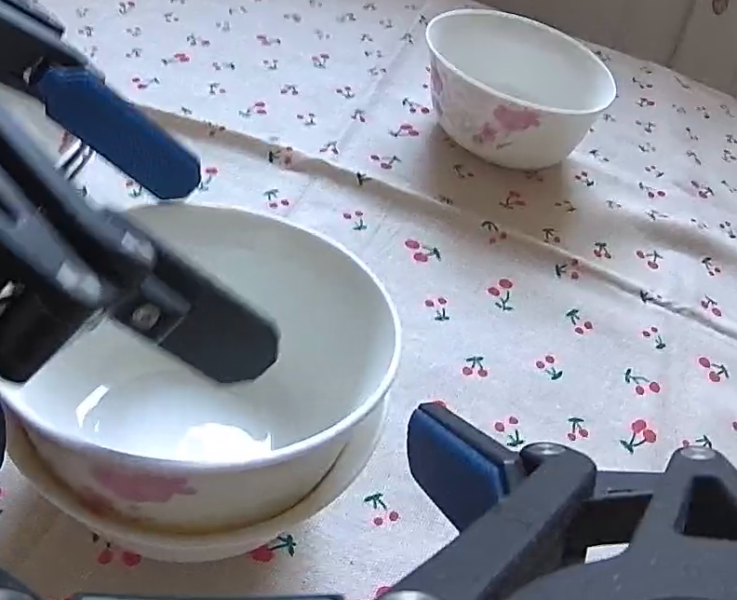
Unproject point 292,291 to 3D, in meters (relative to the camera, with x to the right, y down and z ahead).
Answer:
(-0.021, -0.002, 0.191)

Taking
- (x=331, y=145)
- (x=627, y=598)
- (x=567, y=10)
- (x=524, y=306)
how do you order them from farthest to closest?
(x=567, y=10) → (x=331, y=145) → (x=524, y=306) → (x=627, y=598)

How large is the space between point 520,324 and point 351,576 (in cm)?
13.6

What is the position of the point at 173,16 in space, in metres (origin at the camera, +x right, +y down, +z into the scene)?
(-0.132, -0.200, 0.446)

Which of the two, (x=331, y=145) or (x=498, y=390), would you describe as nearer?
(x=498, y=390)

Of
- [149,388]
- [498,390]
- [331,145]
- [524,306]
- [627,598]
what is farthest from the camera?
[331,145]

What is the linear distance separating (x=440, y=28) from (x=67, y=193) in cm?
32.0

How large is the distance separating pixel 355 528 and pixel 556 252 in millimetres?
175

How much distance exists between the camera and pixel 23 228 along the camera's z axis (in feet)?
0.279

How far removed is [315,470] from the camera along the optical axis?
5.41 inches

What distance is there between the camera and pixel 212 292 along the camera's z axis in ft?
0.430

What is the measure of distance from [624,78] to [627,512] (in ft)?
1.582

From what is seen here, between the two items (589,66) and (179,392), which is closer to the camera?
(179,392)

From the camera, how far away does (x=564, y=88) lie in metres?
0.394

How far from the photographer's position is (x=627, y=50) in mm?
764

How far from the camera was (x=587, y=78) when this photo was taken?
14.94 inches

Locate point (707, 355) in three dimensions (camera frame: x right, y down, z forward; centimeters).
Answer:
(16.5, 2.8, 30.4)

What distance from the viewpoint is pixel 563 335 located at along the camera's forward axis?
0.974 ft

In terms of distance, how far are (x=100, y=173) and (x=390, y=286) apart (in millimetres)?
151

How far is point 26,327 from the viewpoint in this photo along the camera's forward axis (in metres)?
0.087

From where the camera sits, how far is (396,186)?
0.336 metres

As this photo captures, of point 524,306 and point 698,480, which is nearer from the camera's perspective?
point 698,480

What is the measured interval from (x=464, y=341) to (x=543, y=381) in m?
0.037
